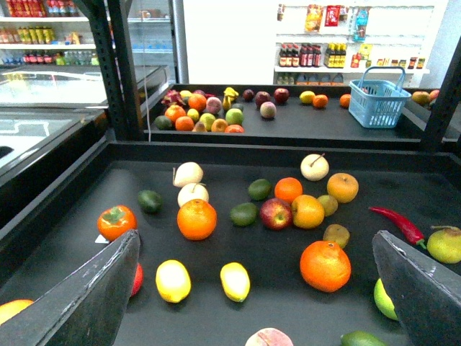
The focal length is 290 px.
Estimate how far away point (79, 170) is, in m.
0.874
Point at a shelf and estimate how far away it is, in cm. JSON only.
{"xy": [79, 194], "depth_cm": 86.0}
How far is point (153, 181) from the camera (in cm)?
93.9
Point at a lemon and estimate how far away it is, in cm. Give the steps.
Position in the image: (235, 280)
Opposite edges: (229, 262), (242, 301)
Size in the image = sqrt((242 - 229)**2 + (301 - 262)**2) = 41 px
Real size ~ 8.0 cm
Distance from the camera = focal length * real size / size in the image = 290 * 8.0 / 41 = 56.6 cm
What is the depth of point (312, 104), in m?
1.608
